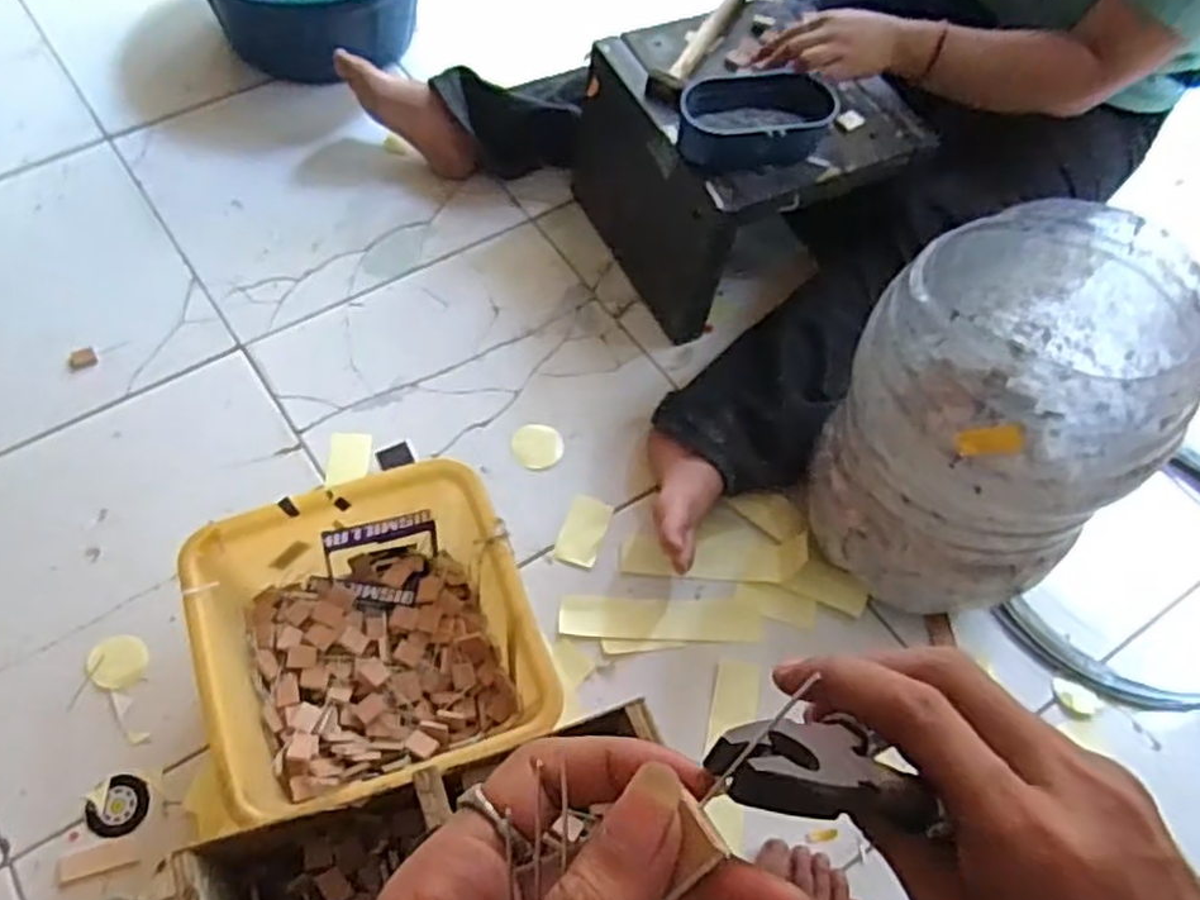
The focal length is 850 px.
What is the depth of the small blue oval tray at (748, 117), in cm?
84.7
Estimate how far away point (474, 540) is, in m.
0.711
